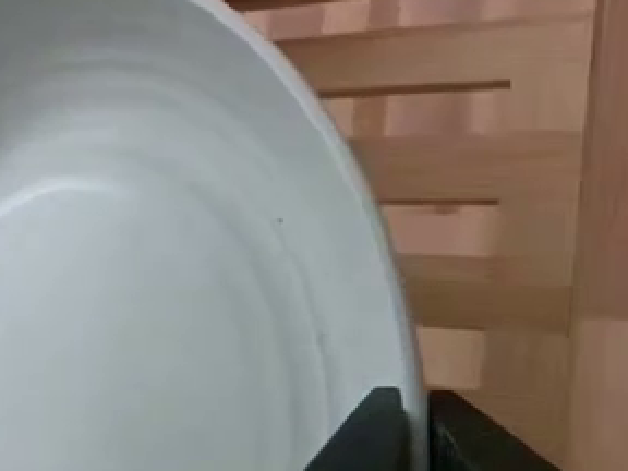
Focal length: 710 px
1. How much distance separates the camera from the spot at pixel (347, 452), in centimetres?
Maybe 7.9 cm.
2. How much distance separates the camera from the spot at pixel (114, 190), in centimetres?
Maybe 14.7 cm.
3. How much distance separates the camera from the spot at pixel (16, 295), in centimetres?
Maybe 15.6 cm.
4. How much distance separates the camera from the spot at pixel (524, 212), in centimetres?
Maybe 13.3 cm.
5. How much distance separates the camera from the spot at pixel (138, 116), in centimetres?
Maybe 14.3 cm.
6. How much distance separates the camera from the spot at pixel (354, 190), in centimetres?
Maybe 10.3 cm.
